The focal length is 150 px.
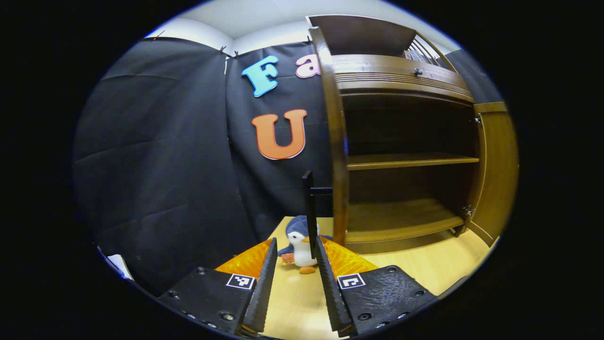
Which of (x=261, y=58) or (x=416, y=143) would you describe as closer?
(x=416, y=143)

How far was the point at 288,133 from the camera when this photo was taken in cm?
76.1

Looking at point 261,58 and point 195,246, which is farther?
point 261,58

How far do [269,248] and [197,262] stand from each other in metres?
0.70

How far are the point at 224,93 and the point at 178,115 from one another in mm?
322

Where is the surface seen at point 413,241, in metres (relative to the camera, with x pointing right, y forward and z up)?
(0.398, 0.367, -0.281)

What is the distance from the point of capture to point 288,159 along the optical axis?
0.79 meters

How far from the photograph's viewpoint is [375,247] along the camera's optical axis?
1.338 ft

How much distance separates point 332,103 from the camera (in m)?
0.32

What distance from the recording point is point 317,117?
2.375 feet

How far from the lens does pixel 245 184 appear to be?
84.2cm

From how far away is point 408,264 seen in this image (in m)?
0.31

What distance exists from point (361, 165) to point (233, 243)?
756mm

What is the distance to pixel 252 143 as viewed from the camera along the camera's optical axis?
0.79m

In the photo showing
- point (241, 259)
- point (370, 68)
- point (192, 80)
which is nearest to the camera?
point (241, 259)

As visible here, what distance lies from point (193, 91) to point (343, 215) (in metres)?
0.84

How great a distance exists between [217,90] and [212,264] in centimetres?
101.7

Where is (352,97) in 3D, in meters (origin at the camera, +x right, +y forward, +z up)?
(0.133, 0.328, 0.213)

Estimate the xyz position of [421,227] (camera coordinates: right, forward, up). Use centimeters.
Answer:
(44.8, 38.9, -23.7)

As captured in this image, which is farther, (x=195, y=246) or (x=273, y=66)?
(x=273, y=66)

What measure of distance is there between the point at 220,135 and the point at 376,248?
2.811ft

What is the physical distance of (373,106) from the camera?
0.43 m

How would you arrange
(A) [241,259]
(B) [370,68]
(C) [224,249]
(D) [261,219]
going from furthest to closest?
(D) [261,219]
(C) [224,249]
(B) [370,68]
(A) [241,259]
